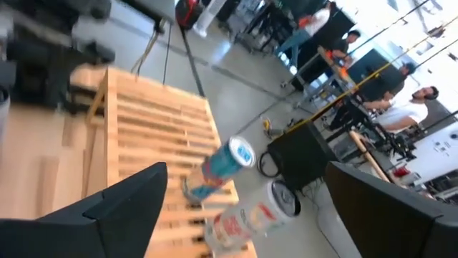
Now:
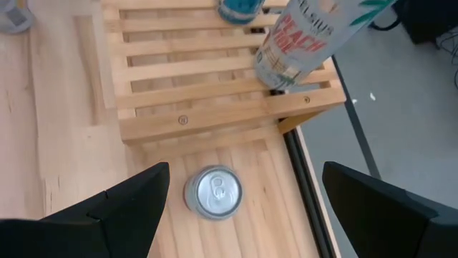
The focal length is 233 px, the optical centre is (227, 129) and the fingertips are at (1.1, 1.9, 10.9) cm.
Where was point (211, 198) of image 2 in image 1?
out of view
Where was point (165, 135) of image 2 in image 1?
out of view
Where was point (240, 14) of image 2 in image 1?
[197, 197]
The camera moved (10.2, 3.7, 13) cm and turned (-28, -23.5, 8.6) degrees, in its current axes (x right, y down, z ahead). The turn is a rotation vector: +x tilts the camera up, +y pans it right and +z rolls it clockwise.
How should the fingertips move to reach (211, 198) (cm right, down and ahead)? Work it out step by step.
Match in image 1: out of view, so can't triangulate
Depth ≈ 25.5 cm
Right of the camera = (x − centre x) × depth / focal length = (211 − 227) × 25.5 / 233 = -1.8 cm
Down from the camera = (y − centre y) × depth / focal length = (198 − 129) × 25.5 / 233 = 7.6 cm
Offset = (right, down, depth) − fingertips = (-1.8, 7.6, 25.5) − (1.1, 1.9, 10.9) = (-2.9, 5.7, 14.6) cm
Between the fingers? no
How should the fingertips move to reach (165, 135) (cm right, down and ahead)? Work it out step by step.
Match in image 1: out of view, so can't triangulate
Depth ≈ 22.2 cm
Right of the camera = (x − centre x) × depth / focal length = (165 − 227) × 22.2 / 233 = -5.9 cm
Down from the camera = (y − centre y) × depth / focal length = (135 − 129) × 22.2 / 233 = 0.6 cm
Offset = (right, down, depth) − fingertips = (-5.9, 0.6, 22.2) − (1.1, 1.9, 10.9) = (-7.0, -1.3, 11.3) cm
Between the fingers? no
